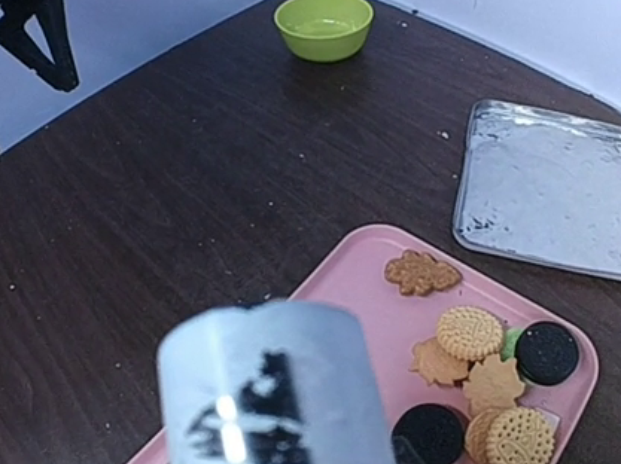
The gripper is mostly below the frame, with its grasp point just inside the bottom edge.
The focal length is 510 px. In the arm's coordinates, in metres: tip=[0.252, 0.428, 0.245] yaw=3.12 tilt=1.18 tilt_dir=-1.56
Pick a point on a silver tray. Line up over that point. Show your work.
Silver tray: at (556, 194)
Going straight down, the gripper lands at: (295, 460)
Error right in the picture: about 0.218 m
Error up in the picture: about 0.258 m
Picture right, in the arm's axes = (cos(yaw), sin(yaw)) = (cos(3.12), sin(3.12)) = (-1.000, 0.022)
Picture up, in the arm's axes = (-sin(yaw), cos(yaw)) = (-0.022, -1.000)
Move = error right * picture right + error up * picture up = 0.218 * (-1.000, 0.022) + 0.258 * (-0.022, -1.000) = (-0.224, -0.253) m
Target = tip + move = (0.252, 0.428) + (-0.224, -0.253) = (0.028, 0.175) m
Distance to move = sqrt((-0.224)^2 + (-0.253)^2) = 0.338 m
Lined up before the move (within 0.02 m)? 0.338 >= 0.02, so no
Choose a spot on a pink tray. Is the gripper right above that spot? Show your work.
Pink tray: at (347, 280)
Going straight down, the gripper lands at: (295, 460)
Error right in the picture: about 0.021 m
Error up in the picture: about 0.188 m
Picture right, in the arm's axes = (cos(yaw), sin(yaw)) = (cos(3.12), sin(3.12)) = (-1.000, 0.022)
Picture up, in the arm's axes = (-sin(yaw), cos(yaw)) = (-0.022, -1.000)
Move = error right * picture right + error up * picture up = 0.021 * (-1.000, 0.022) + 0.188 * (-0.022, -1.000) = (-0.025, -0.188) m
Target = tip + move = (0.252, 0.428) + (-0.025, -0.188) = (0.227, 0.240) m
Distance to move = sqrt((-0.025)^2 + (-0.188)^2) = 0.190 m
Lined up (within 0.02 m)? 0.190 >= 0.02, so no
